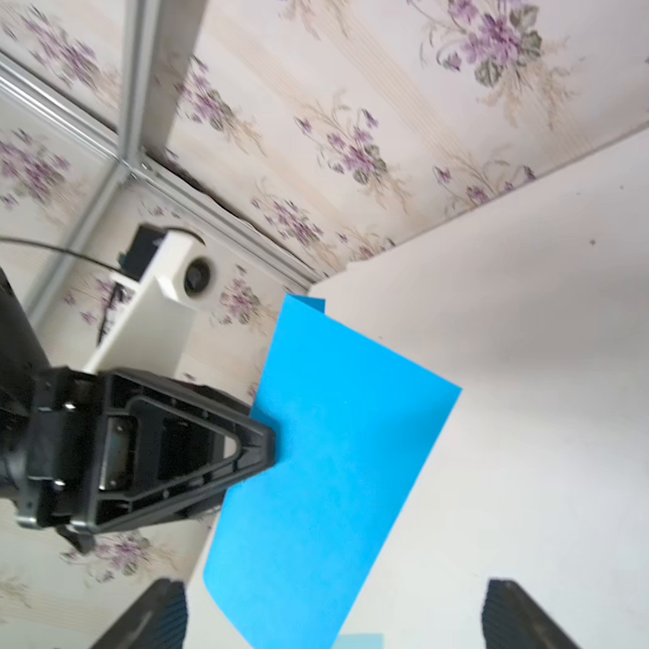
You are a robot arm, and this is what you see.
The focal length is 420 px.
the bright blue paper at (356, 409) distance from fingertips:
6.6 cm
